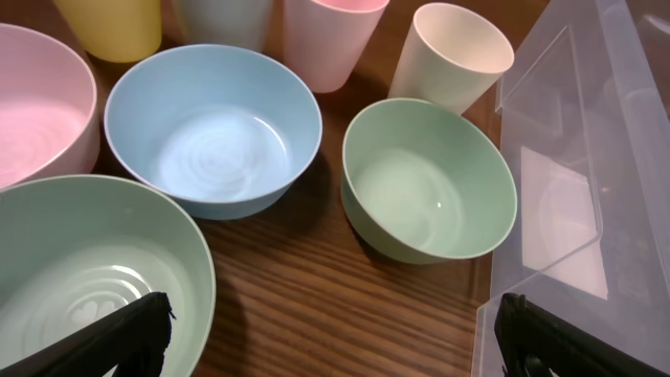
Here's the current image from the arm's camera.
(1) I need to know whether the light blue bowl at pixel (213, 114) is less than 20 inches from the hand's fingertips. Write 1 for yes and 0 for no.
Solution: 1
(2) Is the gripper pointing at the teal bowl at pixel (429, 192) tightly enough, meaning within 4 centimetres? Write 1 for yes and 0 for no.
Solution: 0
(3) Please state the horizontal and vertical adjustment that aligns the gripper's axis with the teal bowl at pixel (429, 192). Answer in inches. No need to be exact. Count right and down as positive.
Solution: [3, 2]
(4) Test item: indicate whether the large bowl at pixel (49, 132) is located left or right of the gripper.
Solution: left
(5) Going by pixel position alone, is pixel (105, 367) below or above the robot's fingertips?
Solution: below
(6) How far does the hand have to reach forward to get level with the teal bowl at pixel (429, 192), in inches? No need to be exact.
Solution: 6
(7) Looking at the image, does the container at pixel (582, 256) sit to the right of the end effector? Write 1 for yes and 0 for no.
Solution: 1
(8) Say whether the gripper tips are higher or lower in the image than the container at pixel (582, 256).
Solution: lower
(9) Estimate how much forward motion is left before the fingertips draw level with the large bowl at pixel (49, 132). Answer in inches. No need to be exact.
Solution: 5
